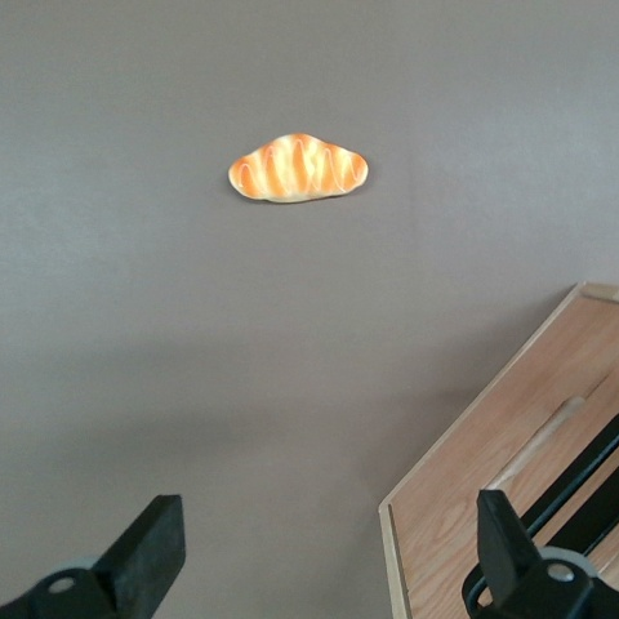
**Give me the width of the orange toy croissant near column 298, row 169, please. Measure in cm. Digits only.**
6.2

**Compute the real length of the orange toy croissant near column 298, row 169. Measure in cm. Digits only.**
12.9

